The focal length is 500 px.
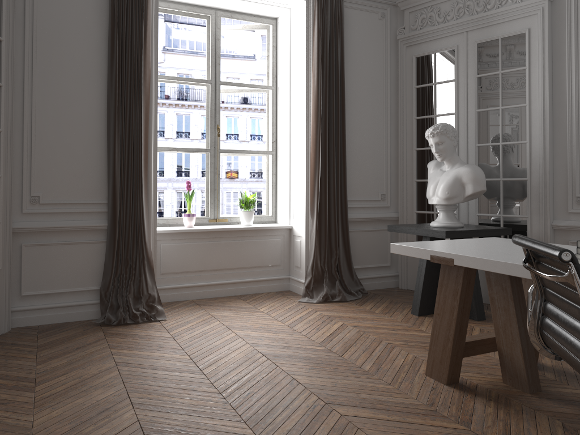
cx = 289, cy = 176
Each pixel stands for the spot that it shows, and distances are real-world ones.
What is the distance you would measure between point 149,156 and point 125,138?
0.82ft

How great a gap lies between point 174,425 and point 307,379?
0.83 meters

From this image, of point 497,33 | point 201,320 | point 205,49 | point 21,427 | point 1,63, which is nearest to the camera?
point 21,427

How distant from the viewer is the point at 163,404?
2514 millimetres

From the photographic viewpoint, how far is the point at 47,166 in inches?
159

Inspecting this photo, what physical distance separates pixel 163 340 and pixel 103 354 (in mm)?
437

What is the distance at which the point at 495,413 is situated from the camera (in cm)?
242

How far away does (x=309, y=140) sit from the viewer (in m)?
5.07

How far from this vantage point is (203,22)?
827cm

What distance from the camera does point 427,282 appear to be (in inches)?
170

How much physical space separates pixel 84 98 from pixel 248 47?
185 inches

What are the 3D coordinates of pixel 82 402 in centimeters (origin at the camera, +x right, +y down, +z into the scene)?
(-105, 114, 254)

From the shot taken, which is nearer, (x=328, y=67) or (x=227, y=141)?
(x=328, y=67)

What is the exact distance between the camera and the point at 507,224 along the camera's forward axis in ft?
15.1

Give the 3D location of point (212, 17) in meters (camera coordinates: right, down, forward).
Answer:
(-0.83, -1.70, 5.36)

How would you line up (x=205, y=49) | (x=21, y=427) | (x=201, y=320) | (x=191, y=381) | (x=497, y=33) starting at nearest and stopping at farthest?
1. (x=21, y=427)
2. (x=191, y=381)
3. (x=201, y=320)
4. (x=497, y=33)
5. (x=205, y=49)

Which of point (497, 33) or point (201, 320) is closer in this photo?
point (201, 320)

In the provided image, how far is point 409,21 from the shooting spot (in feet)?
17.8

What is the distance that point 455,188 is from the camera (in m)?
4.25

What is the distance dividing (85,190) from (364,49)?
3.17 metres

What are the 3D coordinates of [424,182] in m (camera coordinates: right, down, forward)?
(1.41, 0.06, 5.26)

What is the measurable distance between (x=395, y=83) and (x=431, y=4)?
2.93 ft

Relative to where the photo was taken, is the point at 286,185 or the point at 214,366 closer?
the point at 214,366
